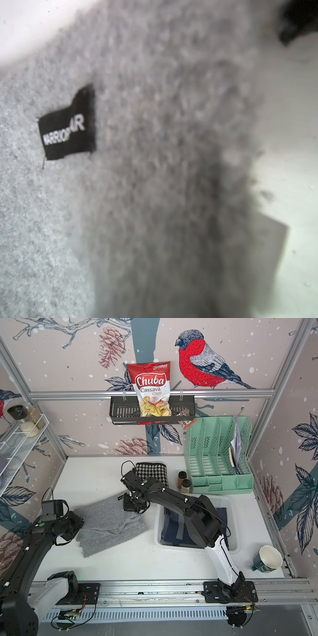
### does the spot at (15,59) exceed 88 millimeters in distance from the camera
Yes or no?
yes

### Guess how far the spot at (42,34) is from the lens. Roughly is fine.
approximately 162 millimeters

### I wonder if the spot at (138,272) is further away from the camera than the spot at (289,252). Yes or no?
yes

